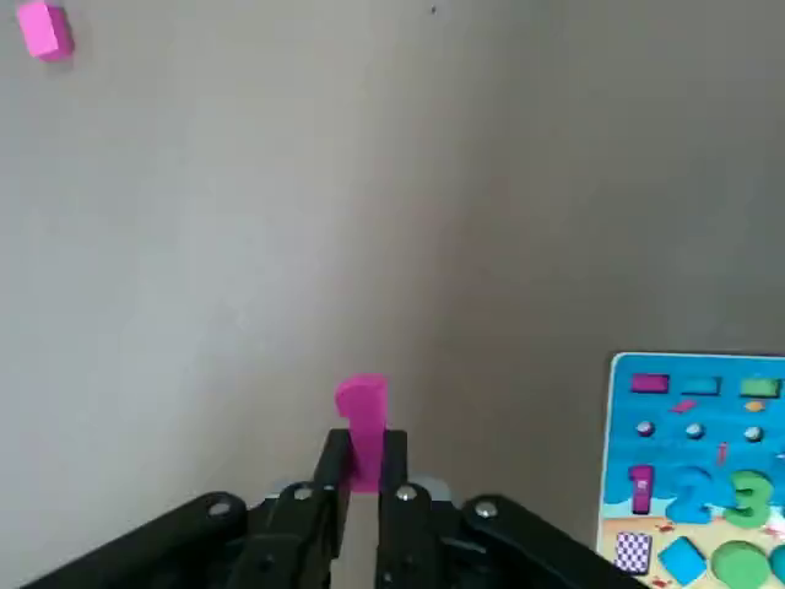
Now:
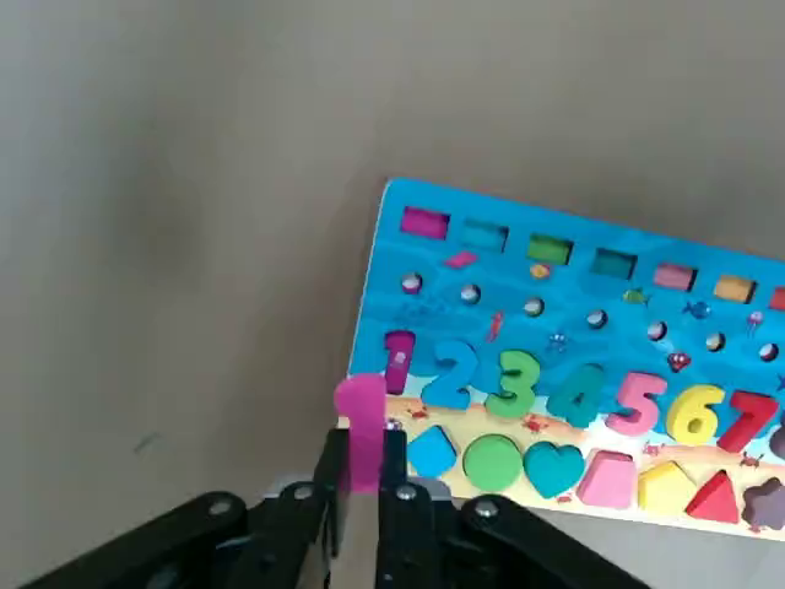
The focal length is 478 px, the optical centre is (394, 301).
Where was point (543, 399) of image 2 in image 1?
[778, 509]
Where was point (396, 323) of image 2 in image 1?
[637, 460]
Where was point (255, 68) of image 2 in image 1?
[506, 296]
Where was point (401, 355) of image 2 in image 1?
[643, 482]
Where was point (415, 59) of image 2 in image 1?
[624, 267]
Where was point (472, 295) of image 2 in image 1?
[698, 431]
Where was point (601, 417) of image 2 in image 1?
out of view
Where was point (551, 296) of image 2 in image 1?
[769, 424]
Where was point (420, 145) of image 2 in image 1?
[636, 326]
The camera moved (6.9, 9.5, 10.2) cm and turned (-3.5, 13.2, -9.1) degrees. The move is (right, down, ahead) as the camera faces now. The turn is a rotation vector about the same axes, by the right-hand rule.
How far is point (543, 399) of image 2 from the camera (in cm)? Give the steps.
In image 1: (778, 509)
Lens distortion: small
Without the rotation = (778, 509) rotated by (3.5, -13.2, 9.1) degrees = (588, 492)
Disparity in y = 492 - 399 = 93 px
Pixels from centre = 492 - 301 = 191 px
Depth = (focal length · move down - pixels from centre · move ahead) / disparity = (478 · 9.5 - 191 · 10.2) / 93 = (4541 - 1948.2) / 93 = 2592.8 / 93 = 27.9 cm
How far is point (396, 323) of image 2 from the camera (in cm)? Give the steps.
In image 1: (637, 460)
Lens distortion: small
Without the rotation = (637, 460) rotated by (3.5, -13.2, 9.1) degrees = (486, 442)
Disparity in y = 442 - 323 = 119 px
Pixels from centre = 442 - 301 = 141 px
Depth = (focal length · move down - pixels from centre · move ahead) / disparity = (478 · 9.5 - 141 · 10.2) / 119 = (4541 - 1438.2) / 119 = 3102.8 / 119 = 26.1 cm
